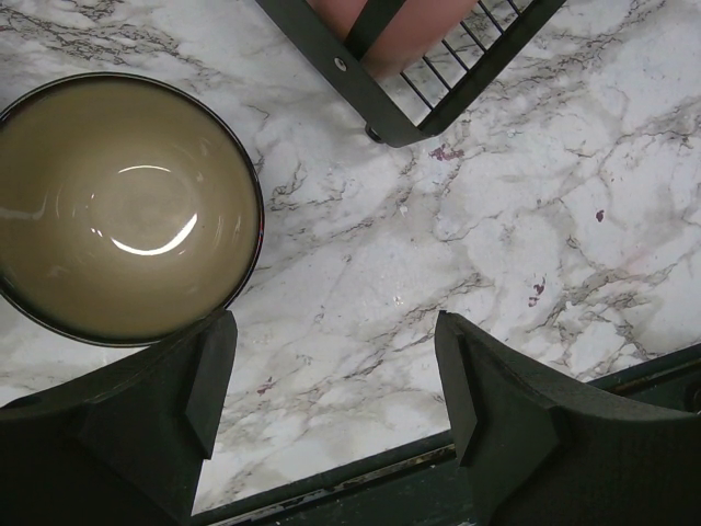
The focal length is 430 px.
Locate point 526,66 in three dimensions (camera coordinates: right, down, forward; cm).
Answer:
(12.6, -14.7, 31.0)

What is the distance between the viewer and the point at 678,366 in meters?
0.394

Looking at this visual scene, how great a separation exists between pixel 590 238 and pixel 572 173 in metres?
0.056

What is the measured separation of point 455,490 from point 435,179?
0.248 m

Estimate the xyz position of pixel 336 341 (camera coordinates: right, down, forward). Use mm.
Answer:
(-12, 51, 300)

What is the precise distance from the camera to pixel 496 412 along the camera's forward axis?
0.090m

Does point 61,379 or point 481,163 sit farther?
point 481,163

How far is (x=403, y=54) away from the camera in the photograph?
217 millimetres

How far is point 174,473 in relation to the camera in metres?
0.099

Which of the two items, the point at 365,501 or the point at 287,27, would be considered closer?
the point at 287,27

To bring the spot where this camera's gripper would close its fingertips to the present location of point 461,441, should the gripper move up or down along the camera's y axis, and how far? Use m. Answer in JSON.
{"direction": "down", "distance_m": 0.029}

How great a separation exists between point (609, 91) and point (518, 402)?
13.66 inches

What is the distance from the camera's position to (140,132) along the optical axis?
0.217 m

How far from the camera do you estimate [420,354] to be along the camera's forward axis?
1.048 feet

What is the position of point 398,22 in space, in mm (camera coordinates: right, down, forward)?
(19, -107, 186)

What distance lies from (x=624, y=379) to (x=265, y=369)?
1.035 ft

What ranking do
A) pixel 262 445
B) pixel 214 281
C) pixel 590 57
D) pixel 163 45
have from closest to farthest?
1. pixel 214 281
2. pixel 163 45
3. pixel 262 445
4. pixel 590 57

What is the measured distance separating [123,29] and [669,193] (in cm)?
42.5

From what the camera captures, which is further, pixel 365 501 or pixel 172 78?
pixel 365 501

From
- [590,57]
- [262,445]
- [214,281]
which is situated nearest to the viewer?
[214,281]

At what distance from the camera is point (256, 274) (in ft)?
0.916

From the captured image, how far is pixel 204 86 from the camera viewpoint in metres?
0.255

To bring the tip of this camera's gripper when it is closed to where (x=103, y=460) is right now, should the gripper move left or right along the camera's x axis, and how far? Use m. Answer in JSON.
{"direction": "left", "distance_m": 0.035}

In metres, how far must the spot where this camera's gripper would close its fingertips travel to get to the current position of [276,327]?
0.147

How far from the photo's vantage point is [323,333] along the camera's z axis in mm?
297

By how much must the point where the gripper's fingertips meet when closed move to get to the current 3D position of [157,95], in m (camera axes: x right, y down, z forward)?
(-0.083, -0.097, 0.045)

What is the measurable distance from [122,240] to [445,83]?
8.89 inches
